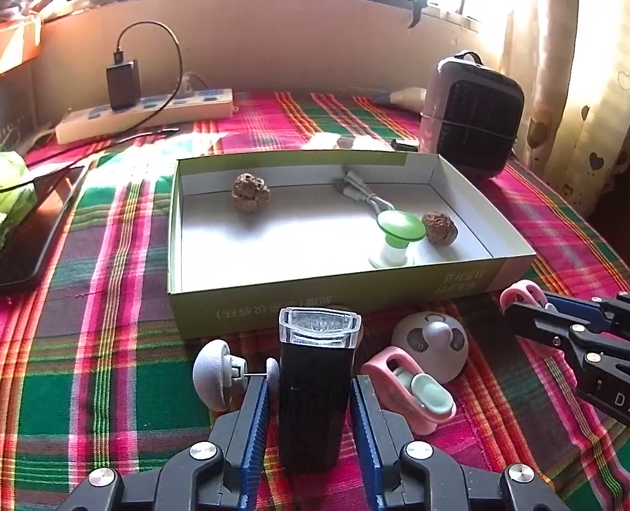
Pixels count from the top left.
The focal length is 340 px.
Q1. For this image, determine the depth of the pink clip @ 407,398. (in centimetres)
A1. roughly 14.0 cm

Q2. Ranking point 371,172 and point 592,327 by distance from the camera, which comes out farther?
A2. point 371,172

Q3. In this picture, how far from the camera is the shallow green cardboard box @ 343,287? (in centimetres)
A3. roughly 17.2 cm

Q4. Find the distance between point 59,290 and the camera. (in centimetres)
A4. roughly 18.1 cm

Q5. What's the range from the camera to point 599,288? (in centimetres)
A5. roughly 25.8 cm

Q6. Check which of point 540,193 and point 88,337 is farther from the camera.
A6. point 540,193

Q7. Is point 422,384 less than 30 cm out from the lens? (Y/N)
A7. Y

